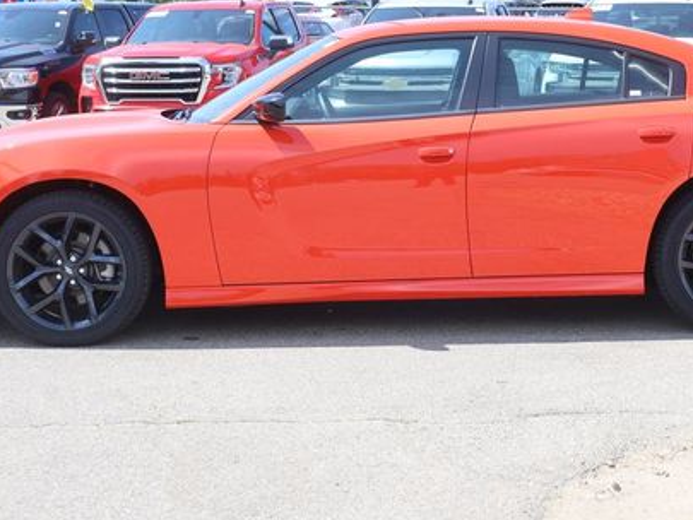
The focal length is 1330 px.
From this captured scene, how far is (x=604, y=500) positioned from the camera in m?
4.52

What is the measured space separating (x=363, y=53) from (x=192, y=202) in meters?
1.18

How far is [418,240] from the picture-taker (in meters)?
6.56

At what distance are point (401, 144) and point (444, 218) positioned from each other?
421 millimetres

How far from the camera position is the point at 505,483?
4727 millimetres

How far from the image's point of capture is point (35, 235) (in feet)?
22.0

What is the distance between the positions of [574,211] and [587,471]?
2.00 meters

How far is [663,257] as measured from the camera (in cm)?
658

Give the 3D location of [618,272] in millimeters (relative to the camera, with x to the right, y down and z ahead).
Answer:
(1366, 66, 6602)

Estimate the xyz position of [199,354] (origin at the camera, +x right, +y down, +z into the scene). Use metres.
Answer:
(-0.72, 0.46, 6.57)

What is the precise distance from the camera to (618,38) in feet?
22.1

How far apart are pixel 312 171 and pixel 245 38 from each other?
10.4 m

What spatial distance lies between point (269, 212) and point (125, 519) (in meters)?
2.32

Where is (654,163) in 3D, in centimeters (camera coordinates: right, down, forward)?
(152, -48, 647)

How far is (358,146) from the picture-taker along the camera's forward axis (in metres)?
6.52

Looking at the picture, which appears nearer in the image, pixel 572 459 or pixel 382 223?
pixel 572 459

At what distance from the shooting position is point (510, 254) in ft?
21.6

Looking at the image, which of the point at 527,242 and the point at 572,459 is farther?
the point at 527,242

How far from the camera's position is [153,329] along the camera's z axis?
7105 mm

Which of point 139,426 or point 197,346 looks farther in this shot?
point 197,346

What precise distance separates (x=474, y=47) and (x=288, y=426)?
93.4 inches
